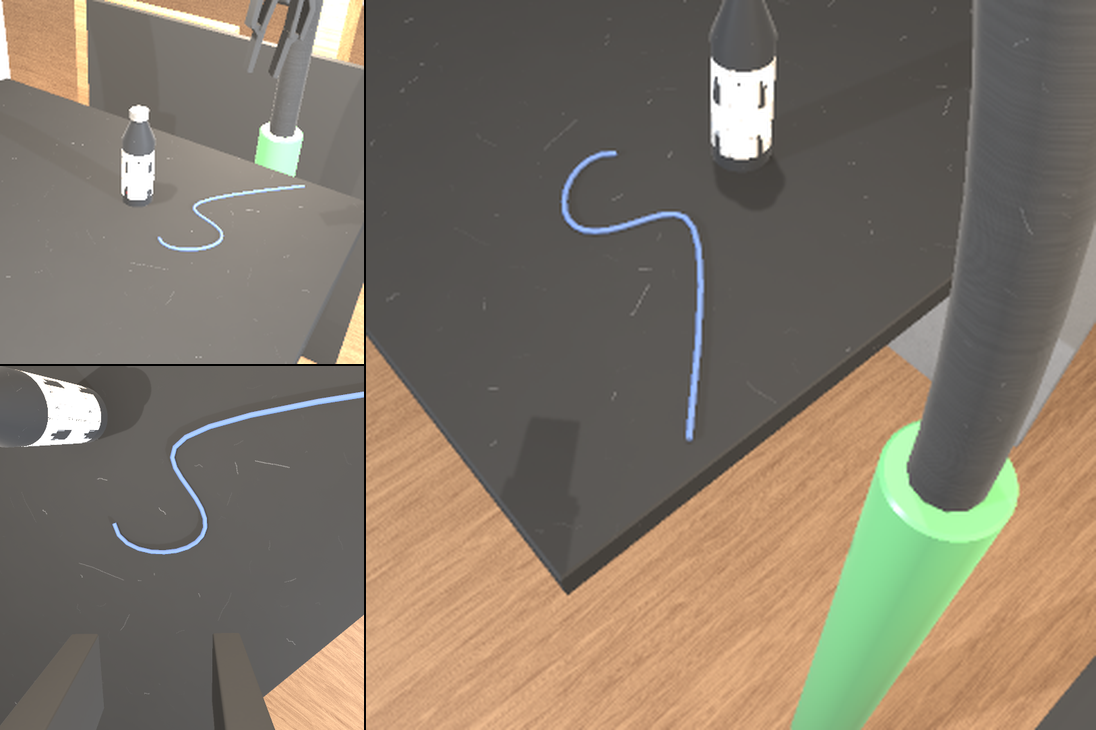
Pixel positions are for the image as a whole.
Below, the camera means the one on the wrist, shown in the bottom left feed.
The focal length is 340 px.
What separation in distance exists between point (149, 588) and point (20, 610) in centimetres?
18.6

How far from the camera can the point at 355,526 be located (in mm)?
327

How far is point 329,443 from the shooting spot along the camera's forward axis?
31.0 centimetres

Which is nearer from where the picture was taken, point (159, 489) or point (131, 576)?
point (159, 489)

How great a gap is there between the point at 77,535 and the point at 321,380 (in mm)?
297

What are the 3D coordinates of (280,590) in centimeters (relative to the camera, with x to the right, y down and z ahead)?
(10.6, 4.6, 36.6)

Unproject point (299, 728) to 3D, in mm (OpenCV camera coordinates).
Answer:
(492, 758, 1424)

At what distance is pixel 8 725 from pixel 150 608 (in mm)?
352

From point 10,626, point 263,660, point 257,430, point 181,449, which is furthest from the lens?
point 10,626

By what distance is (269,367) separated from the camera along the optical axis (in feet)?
0.99

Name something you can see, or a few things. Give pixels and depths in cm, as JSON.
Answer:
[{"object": "bottle", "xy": [25, 408], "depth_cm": 23.6}]

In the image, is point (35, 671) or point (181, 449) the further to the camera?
point (35, 671)

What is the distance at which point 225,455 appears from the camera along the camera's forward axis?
33.5cm

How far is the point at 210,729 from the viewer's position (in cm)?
44.9

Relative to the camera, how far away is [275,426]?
12.45 inches

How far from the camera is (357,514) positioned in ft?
1.06

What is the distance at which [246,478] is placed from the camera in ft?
1.11

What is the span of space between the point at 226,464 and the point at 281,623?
185mm
